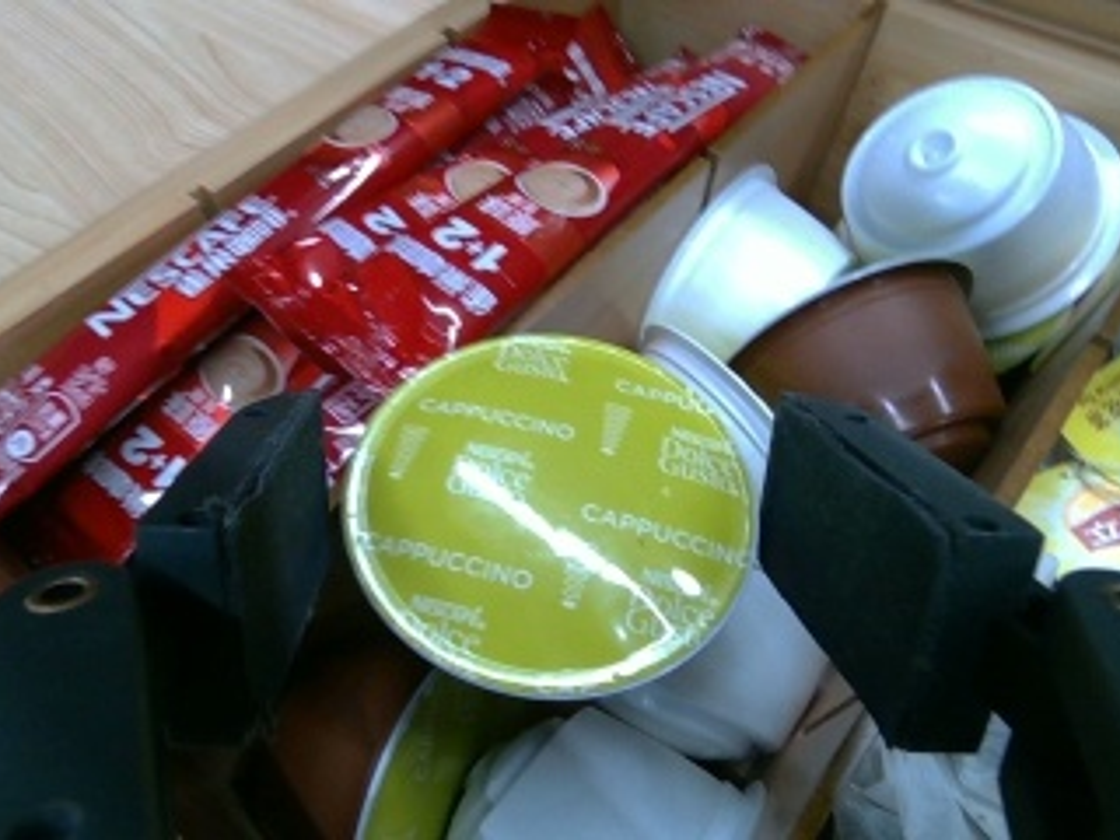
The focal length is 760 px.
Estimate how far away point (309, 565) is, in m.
0.085
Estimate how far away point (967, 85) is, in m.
0.144
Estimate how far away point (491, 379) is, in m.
0.094
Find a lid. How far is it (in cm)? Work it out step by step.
Location: (551, 512)
Opposite edges: (344, 516), (754, 516)
Span in pixels = 754 − 344 = 410 px
True span ≈ 4.6 cm
Distance from the camera = focal length × true span / span in pixels = 760 × 4.6 / 410 = 8.5 cm
